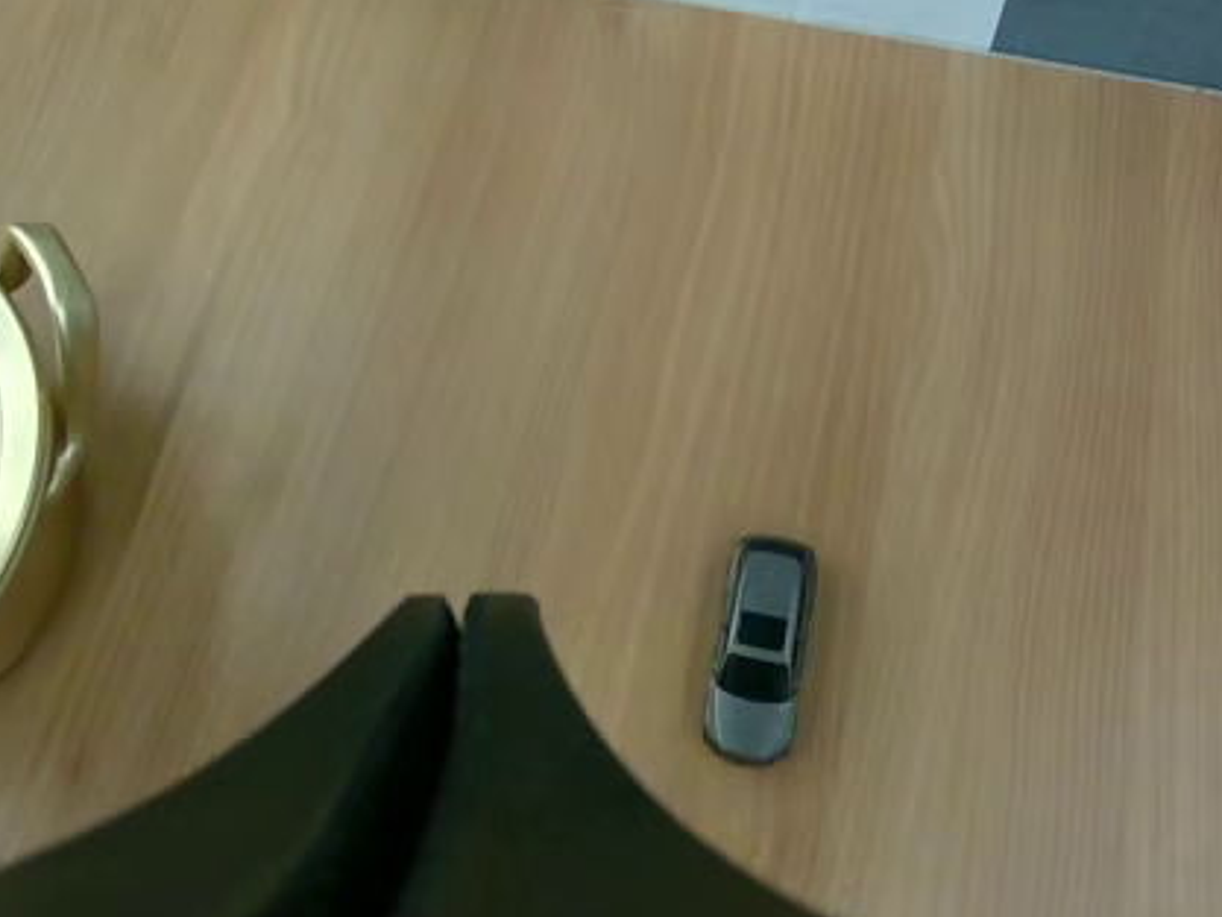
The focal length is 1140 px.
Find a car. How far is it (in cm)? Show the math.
Position in the image: (751, 698)
Edge pixels: (745, 759), (776, 536)
Size in the image = √((776 - 745)² + (759 - 536)²) = 225 px
Actual size ≈ 6.5 cm
Depth = focal length × actual size / size in the image = 1140 × 6.5 / 225 = 32.9 cm
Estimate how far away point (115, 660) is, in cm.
36.1
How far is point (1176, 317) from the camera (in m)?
0.39
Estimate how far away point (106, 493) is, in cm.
38.3
